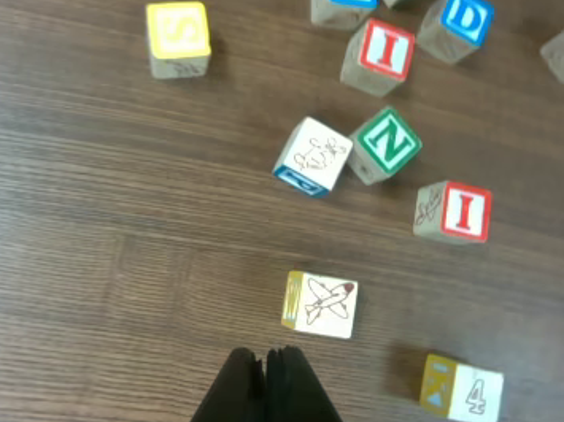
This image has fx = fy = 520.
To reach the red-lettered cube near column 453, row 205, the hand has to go right.
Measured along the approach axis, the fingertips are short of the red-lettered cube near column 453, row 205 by 0.186 m.
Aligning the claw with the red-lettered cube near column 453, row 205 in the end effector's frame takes 0.102 m to the right and 0.061 m down.
